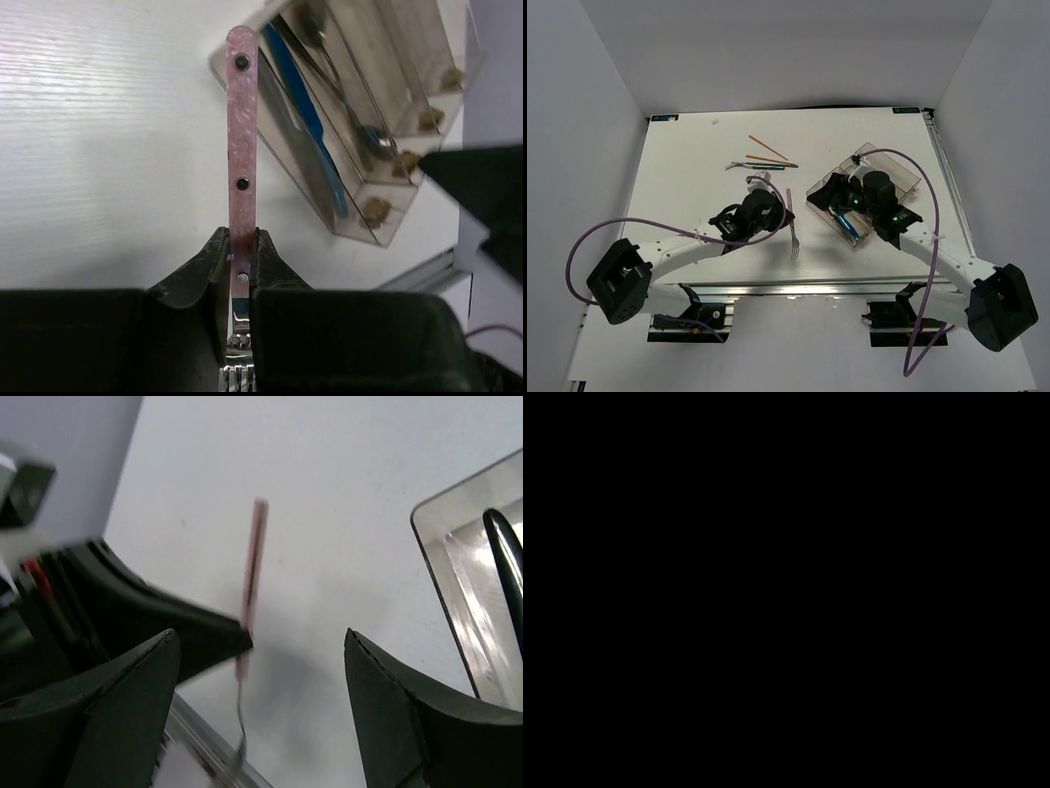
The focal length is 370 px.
### What is the fingertip distance to the black utensil near (520, 616)?
approx. 182mm

